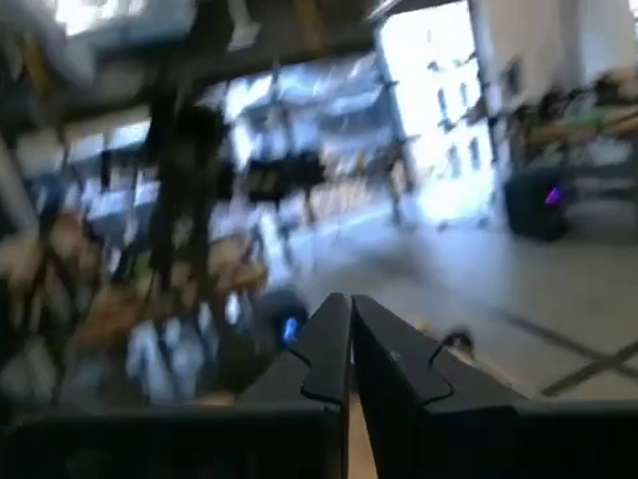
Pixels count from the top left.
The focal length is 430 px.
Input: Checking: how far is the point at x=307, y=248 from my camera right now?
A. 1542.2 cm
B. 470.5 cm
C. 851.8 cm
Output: B
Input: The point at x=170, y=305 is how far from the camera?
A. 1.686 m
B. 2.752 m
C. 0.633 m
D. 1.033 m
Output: A
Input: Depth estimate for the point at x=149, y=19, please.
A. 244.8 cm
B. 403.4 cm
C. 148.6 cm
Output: B
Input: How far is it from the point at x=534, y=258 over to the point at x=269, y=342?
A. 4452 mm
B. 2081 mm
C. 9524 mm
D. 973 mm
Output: B
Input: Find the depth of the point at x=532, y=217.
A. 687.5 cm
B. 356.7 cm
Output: B
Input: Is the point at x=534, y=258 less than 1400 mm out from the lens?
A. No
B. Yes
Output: A
